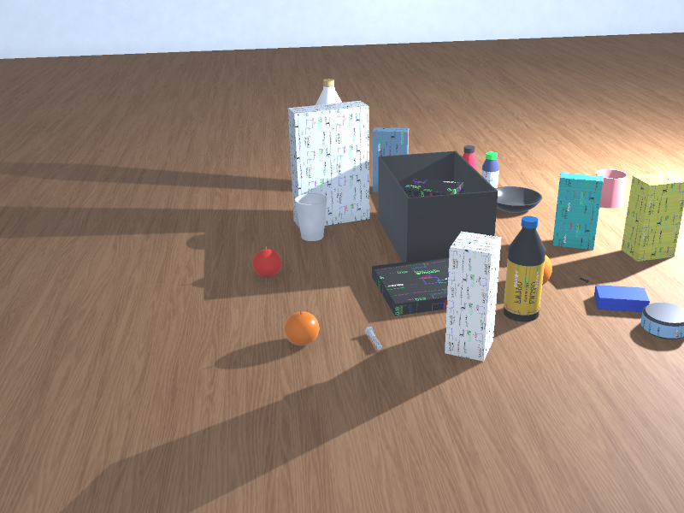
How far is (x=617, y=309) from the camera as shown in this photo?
1.443m

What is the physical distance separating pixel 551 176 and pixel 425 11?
2.446 metres

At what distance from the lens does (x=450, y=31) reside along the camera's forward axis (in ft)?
14.289

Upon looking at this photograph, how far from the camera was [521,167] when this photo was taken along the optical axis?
7.379 ft

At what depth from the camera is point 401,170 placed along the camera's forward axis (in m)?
1.843

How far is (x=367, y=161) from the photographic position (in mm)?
1829

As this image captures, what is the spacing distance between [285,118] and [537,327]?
66.82 inches

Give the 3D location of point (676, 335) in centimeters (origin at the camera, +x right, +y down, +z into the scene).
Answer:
(61.2, 14.5, 133.7)

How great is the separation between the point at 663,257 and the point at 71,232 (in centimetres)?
143.3

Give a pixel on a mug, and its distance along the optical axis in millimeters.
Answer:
[612, 188], 1907 millimeters

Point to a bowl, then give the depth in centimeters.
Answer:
[516, 198], 198.1 centimeters

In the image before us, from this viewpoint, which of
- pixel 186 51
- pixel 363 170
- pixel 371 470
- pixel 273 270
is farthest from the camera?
pixel 186 51

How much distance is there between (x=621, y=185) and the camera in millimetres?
1906

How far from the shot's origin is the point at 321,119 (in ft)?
5.726

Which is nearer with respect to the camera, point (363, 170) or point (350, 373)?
point (350, 373)

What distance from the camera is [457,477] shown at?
1032 mm

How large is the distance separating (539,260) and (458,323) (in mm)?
214

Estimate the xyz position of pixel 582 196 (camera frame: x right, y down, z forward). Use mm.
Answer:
(544, -136, 1655)

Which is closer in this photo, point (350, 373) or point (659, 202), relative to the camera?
point (350, 373)
